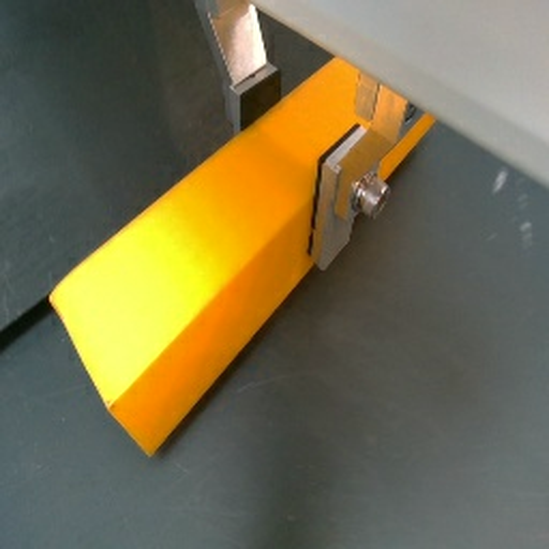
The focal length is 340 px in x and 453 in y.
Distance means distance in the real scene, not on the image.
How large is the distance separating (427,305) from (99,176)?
0.16 metres

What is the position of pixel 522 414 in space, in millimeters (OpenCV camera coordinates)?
(97, 39, 127)

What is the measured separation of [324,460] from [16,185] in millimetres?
153

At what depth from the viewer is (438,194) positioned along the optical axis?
18.5 centimetres

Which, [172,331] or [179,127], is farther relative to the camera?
[179,127]

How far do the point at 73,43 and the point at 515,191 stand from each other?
0.23 m

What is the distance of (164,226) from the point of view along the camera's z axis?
4.79 inches

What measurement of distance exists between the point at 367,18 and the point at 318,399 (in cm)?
10.1

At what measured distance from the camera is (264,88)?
0.15 meters

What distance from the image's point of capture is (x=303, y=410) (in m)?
0.13

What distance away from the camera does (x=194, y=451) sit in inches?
4.89

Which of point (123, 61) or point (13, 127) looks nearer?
point (13, 127)

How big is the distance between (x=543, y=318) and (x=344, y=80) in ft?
0.40

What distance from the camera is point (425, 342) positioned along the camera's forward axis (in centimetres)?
14.2

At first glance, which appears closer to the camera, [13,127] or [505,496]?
[505,496]

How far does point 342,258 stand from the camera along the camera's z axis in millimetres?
165

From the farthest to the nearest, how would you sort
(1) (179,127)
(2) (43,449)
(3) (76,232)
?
(1) (179,127), (3) (76,232), (2) (43,449)

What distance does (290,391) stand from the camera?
0.440 ft

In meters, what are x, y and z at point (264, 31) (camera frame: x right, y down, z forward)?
(-0.002, -0.112, 0.203)

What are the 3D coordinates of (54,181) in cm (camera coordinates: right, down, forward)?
(-9.6, -3.2, 15.0)

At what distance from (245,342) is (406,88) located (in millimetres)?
99

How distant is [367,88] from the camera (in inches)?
4.43

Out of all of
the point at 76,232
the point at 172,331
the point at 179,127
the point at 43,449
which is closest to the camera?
the point at 172,331
